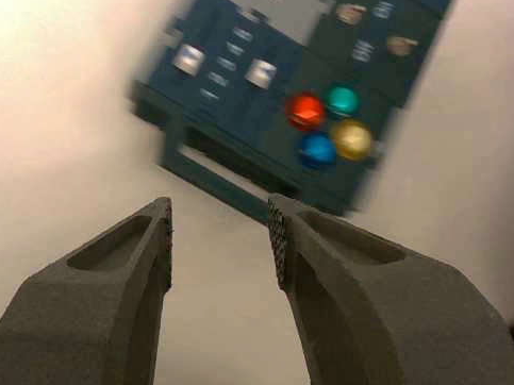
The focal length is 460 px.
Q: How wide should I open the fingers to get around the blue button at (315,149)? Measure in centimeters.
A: Approximately 2.9 centimeters
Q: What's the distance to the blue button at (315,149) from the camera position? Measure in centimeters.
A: Approximately 36.9 centimeters
